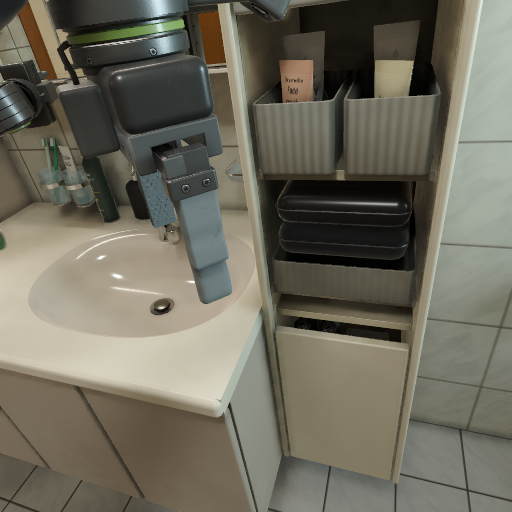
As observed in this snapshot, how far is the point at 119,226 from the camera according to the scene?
105.8cm

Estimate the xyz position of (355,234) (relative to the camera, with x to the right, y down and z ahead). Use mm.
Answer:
(149, -32, 568)

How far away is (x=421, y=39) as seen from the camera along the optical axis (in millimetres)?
703

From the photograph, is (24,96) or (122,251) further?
(122,251)

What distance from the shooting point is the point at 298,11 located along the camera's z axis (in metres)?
0.73

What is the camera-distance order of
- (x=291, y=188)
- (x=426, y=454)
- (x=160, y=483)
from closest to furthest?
(x=291, y=188) < (x=160, y=483) < (x=426, y=454)

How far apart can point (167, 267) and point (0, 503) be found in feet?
3.41

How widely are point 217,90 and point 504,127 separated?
1.996ft

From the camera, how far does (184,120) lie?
188 millimetres

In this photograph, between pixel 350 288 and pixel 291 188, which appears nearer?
pixel 291 188

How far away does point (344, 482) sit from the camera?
1186 millimetres

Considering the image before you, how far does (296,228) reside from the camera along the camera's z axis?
0.60 metres

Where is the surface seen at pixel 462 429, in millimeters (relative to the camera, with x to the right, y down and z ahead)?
(695, 584, 1278)

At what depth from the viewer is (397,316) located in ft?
2.24

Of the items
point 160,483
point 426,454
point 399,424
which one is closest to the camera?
point 399,424

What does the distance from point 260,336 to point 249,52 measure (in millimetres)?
480

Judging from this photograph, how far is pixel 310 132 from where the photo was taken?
504 mm

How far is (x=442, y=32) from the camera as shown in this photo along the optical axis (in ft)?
1.84

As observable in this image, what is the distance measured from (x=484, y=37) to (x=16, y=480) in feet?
5.97

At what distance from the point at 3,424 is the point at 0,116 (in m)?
0.75

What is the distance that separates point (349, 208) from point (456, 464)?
108.4 cm

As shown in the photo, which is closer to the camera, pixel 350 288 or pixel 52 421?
pixel 350 288

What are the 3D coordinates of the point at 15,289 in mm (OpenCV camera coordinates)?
(-543, 76, 858)
